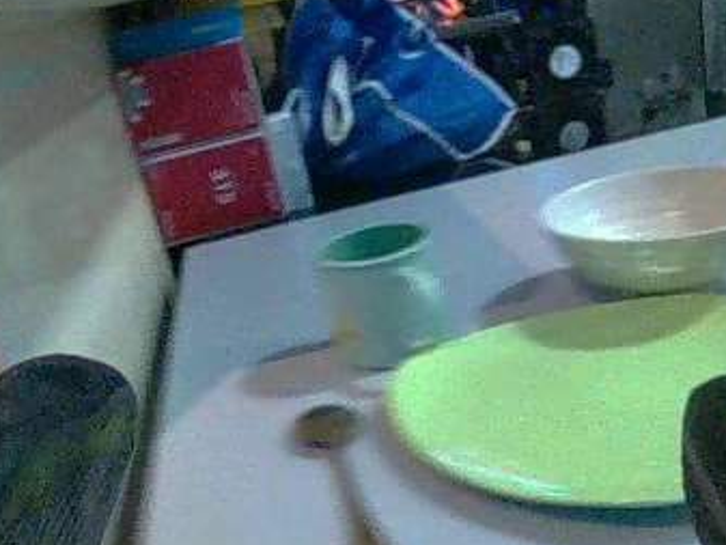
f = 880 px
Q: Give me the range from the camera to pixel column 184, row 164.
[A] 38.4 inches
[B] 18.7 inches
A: A
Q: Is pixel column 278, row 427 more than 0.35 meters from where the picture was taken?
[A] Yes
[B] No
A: A
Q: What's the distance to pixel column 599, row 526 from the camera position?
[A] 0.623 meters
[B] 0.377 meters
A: B
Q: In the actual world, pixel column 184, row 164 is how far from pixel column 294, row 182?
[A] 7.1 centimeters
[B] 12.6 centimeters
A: B
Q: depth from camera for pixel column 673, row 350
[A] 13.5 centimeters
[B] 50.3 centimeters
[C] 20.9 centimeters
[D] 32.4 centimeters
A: B
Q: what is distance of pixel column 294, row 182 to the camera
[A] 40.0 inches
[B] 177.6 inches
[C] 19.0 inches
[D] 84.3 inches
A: A
